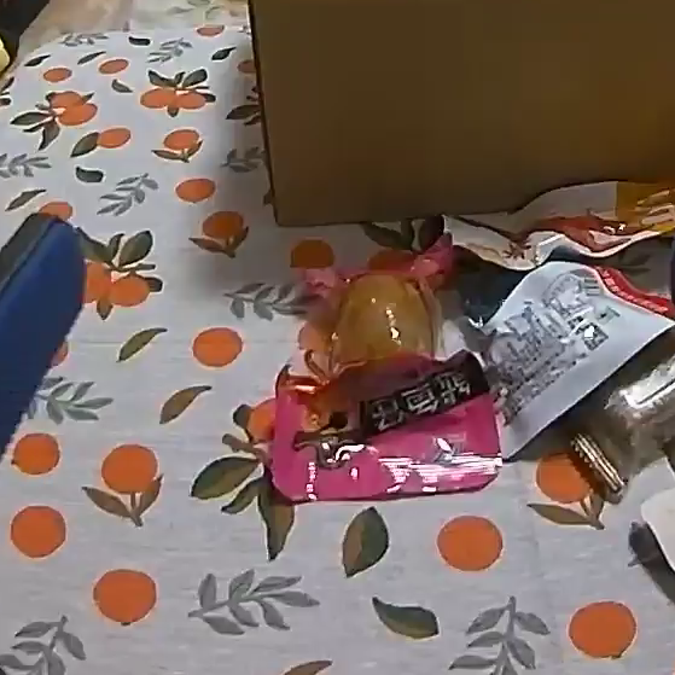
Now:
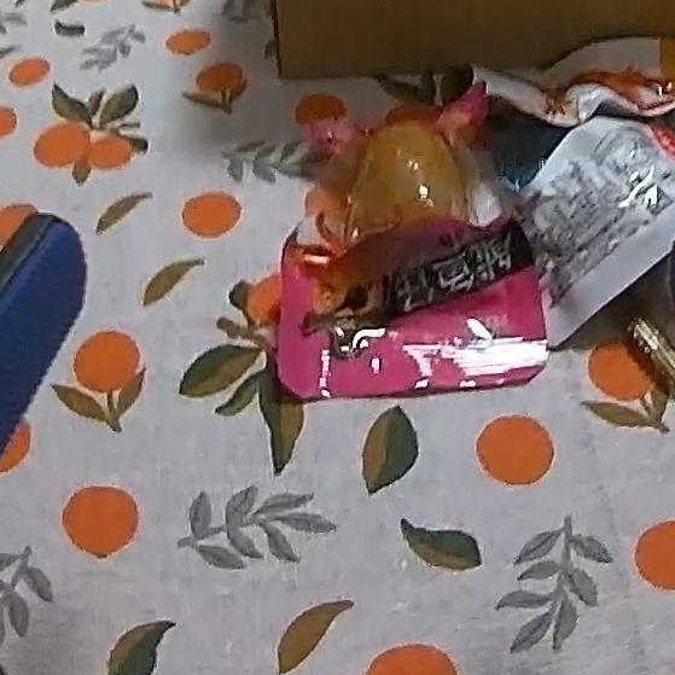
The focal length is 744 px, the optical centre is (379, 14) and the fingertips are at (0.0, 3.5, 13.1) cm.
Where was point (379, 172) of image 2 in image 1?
[356, 317]
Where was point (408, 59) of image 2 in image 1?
[389, 209]
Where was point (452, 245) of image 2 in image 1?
[418, 377]
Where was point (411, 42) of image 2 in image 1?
[392, 193]
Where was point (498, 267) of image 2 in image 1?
[458, 393]
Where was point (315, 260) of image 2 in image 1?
[304, 388]
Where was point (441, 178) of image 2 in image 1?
[411, 320]
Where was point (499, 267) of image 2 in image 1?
[459, 393]
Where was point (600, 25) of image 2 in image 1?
[564, 171]
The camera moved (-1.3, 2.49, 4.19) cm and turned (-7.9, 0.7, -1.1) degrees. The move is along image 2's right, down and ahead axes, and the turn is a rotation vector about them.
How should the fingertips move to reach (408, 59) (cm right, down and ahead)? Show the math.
In image 1: (389, 209)
Lens distortion: too large to triangulate
Estimated depth ≈ 30.9 cm
Right of the camera = (x − centre x) × depth / focal length = (408 − 379) × 30.9 / 744 = 1.2 cm
Down from the camera = (y − centre y) × depth / focal length = (59 − 14) × 30.9 / 744 = 1.9 cm
Offset = (right, down, depth) − fingertips = (1.2, 1.9, 30.9) − (0.0, 3.5, 13.1) = (1.2, -1.6, 17.8) cm
Between the fingers? no
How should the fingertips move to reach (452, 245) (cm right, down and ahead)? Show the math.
In image 1: (418, 377)
Lens distortion: large, but it mostly cancels out here
Without the rotation = (418, 377) rotated by (7.9, -0.7, 1.1) degrees = (401, 258)
Shift in x = 401 − 452 = -51 px
Pixels from centre = 401 − 379 = 22 px
Depth = (focal length × move right − pixels from centre × move ahead) / shift = (744 × (-1.3) − 22 × 4.19) / (-51) = (-967.2 − 92.18) / (-51) = -1059.38 / (-51) = 20.8 cm
Right of the camera ≈ 2.1 cm
Down from the camera ≈ 6.7 cm
Offset = (right, down, depth) − fingertips = (2.1, 6.7, 20.8) − (0.0, 3.5, 13.1) = (2.1, 3.2, 7.7) cm
Between the fingers? no
